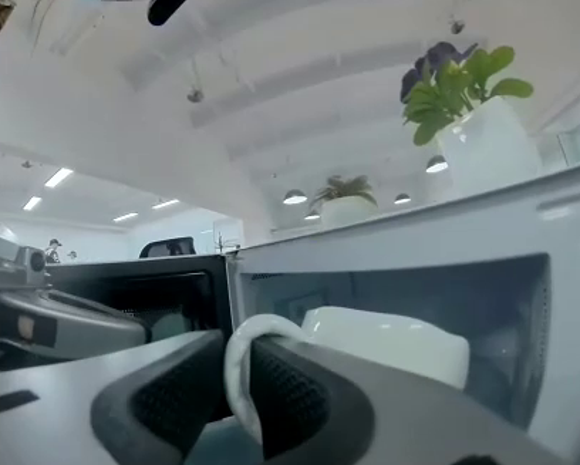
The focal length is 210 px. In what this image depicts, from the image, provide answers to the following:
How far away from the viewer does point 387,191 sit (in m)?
6.165

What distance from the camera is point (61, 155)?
1521mm

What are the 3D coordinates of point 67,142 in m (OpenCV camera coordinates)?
(-2.534, -1.082, 1.548)

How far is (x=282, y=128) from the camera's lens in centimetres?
397.3

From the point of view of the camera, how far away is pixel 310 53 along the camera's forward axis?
2.559 metres

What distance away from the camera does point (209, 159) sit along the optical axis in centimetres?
409.2

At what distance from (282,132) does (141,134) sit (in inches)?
103.52

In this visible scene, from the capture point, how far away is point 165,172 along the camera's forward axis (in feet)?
10.391

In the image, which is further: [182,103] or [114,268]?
[182,103]

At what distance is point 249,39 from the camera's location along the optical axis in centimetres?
209.1

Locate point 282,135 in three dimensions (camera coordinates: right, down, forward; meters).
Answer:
(-0.110, -1.971, 4.176)

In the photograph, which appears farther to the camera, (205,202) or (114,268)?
(205,202)

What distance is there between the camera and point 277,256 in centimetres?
21.8

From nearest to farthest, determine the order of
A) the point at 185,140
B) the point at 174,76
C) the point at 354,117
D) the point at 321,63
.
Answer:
the point at 174,76
the point at 321,63
the point at 185,140
the point at 354,117

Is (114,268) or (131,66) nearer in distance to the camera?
(114,268)

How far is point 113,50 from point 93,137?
113.3 cm

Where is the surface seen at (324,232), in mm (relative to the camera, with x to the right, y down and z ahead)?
(28, 0, 171)

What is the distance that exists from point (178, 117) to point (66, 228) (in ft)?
13.761

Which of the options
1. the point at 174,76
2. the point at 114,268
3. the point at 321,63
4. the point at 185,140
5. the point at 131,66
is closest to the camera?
the point at 114,268

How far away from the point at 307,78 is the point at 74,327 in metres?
3.857

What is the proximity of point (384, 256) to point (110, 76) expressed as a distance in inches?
137.88

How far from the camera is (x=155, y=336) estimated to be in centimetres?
22.5

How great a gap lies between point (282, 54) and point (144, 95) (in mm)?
2102
